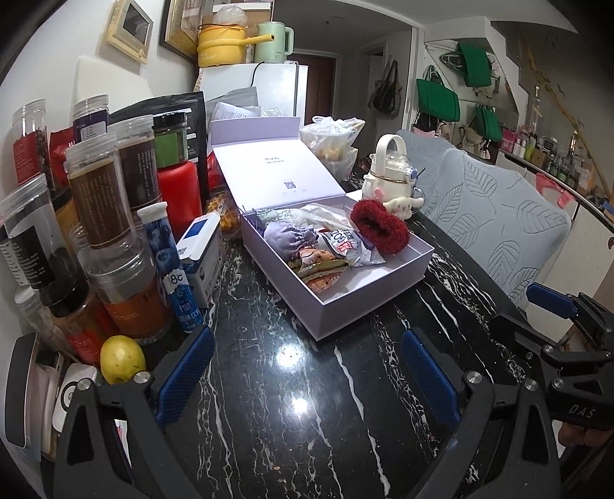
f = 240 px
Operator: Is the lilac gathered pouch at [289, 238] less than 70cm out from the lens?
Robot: Yep
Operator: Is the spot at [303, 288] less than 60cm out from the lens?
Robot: Yep
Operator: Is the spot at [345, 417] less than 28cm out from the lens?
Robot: Yep
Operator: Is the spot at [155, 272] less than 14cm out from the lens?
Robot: Nope
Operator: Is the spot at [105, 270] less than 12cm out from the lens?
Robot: Nope
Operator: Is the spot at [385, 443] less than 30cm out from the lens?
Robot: Yep
